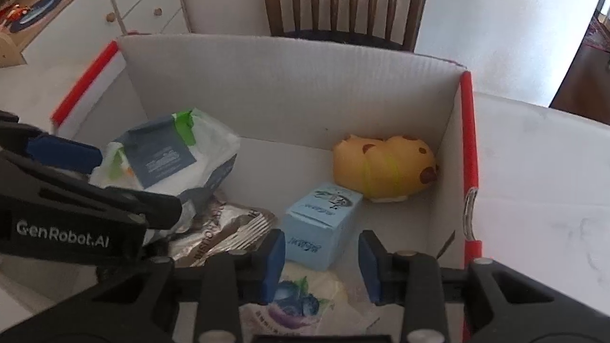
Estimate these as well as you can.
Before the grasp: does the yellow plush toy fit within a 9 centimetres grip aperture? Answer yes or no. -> yes
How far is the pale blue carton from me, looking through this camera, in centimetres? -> 19
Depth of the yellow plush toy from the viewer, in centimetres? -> 24
